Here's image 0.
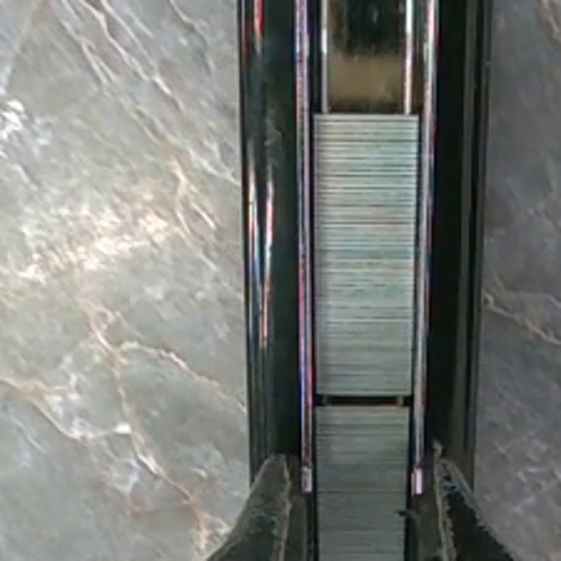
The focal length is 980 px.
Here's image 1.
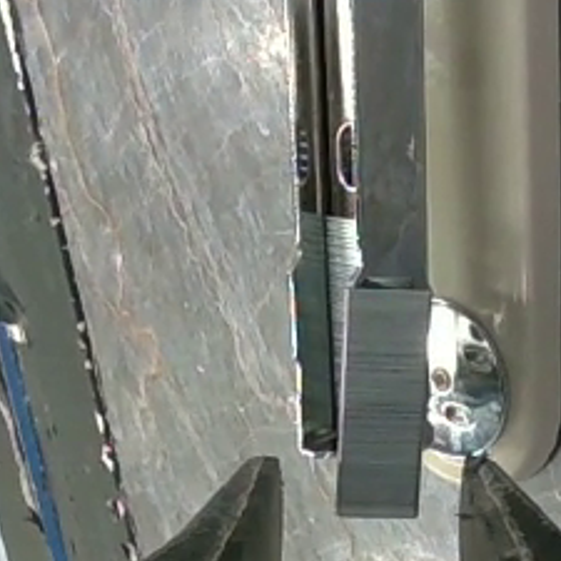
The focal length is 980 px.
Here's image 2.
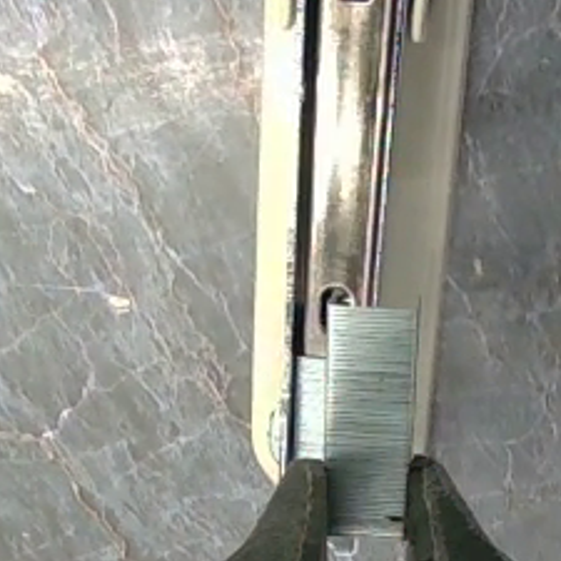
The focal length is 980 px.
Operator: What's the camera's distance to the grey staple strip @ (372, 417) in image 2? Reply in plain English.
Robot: The camera depth at the grey staple strip @ (372, 417) in image 2 is 14.1 centimeters.
